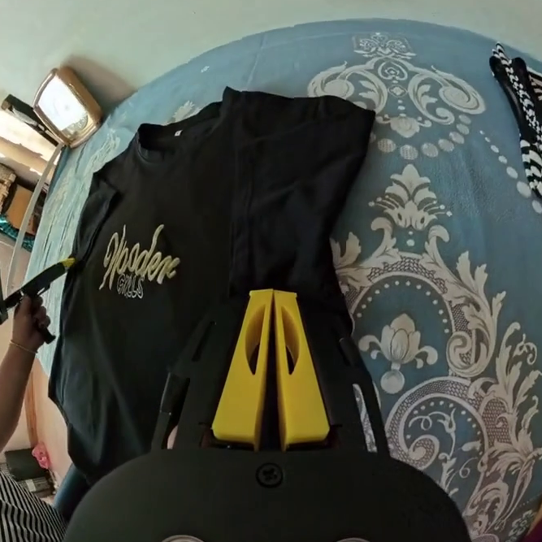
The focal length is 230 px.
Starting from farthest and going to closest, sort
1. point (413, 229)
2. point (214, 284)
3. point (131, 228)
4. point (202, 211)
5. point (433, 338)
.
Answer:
point (131, 228)
point (202, 211)
point (214, 284)
point (413, 229)
point (433, 338)

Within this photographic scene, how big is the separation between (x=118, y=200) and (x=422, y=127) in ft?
1.875

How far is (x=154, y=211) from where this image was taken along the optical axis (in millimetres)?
356

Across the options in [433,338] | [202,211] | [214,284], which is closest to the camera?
[433,338]

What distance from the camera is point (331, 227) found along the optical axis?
0.746 feet

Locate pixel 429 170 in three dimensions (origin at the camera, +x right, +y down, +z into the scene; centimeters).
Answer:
(17.4, -11.7, 20.7)

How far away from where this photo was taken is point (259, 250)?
252 millimetres

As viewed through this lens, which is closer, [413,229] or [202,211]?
[413,229]

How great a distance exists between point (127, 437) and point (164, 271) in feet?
0.883

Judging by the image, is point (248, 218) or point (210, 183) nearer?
point (248, 218)

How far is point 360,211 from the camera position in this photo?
8.84 inches

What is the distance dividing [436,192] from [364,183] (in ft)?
0.262

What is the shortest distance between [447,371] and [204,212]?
1.101ft

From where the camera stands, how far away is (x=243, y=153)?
0.307 m

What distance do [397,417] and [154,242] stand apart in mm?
385

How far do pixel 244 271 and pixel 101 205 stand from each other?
19.29 inches

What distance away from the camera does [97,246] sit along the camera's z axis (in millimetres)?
427

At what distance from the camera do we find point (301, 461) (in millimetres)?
42

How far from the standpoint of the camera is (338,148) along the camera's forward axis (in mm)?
245

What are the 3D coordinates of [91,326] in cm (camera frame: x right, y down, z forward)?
(-35.4, 9.7, 35.7)

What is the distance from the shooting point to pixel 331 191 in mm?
233

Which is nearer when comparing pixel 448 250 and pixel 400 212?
pixel 448 250

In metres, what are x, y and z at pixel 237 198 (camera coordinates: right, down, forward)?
(-0.043, -0.094, 0.288)
